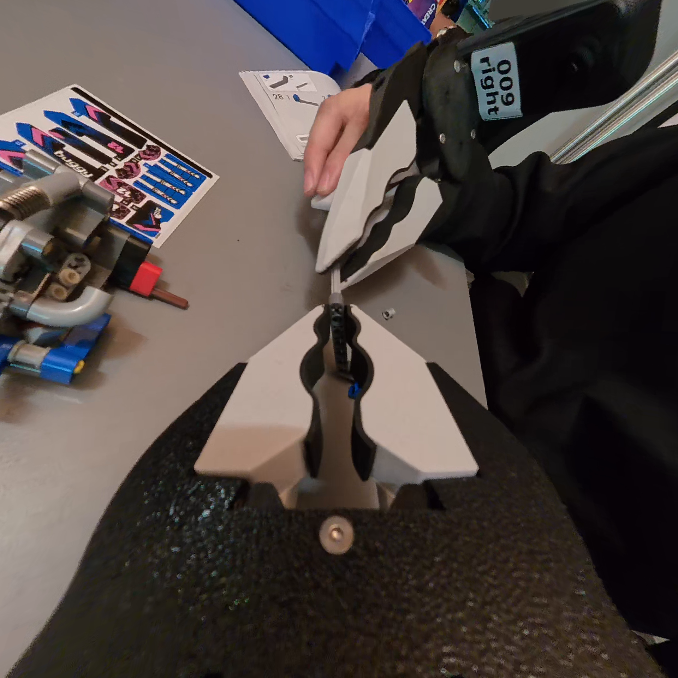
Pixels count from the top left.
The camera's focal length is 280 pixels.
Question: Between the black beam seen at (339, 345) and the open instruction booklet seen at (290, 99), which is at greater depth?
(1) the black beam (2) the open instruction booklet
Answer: 2

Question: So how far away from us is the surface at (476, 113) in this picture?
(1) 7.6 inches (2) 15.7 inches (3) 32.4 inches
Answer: 1

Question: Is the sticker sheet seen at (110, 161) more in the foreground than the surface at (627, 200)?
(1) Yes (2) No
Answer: 1

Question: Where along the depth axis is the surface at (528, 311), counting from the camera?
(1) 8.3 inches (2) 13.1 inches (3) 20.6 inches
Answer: 2

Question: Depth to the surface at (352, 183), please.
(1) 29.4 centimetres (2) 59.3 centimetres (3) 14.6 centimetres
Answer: 3

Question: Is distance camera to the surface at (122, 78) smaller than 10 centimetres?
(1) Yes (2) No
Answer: 2

